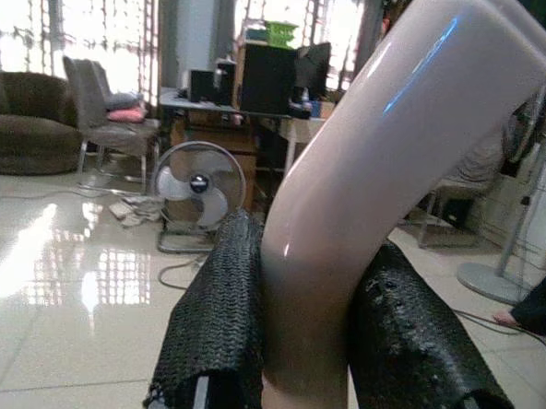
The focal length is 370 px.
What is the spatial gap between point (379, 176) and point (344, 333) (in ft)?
0.106

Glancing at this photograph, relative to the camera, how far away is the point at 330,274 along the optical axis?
68 mm

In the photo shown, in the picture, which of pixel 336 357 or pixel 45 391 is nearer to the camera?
pixel 336 357

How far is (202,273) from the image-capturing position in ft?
0.251

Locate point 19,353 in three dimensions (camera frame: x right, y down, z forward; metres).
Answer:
(-0.689, 0.405, 1.000)

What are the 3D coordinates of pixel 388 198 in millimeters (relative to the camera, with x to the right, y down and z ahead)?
(20, -1, 66)

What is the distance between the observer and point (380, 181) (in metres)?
0.065

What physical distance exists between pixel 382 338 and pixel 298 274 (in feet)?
0.059

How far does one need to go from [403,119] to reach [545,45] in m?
0.029

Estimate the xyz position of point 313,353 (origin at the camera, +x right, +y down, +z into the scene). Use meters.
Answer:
(0.008, 0.030, 0.075)

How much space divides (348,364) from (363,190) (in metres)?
0.038

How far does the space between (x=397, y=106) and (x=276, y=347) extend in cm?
5.2

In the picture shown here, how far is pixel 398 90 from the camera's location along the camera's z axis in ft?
0.207

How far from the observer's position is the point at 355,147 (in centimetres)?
6.6

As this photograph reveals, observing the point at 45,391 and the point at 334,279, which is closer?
the point at 334,279

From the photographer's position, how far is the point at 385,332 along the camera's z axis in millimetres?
62

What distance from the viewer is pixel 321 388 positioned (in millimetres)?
80

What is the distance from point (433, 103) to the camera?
0.206 ft

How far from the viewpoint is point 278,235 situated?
0.238 feet

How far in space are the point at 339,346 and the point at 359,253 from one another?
0.074ft
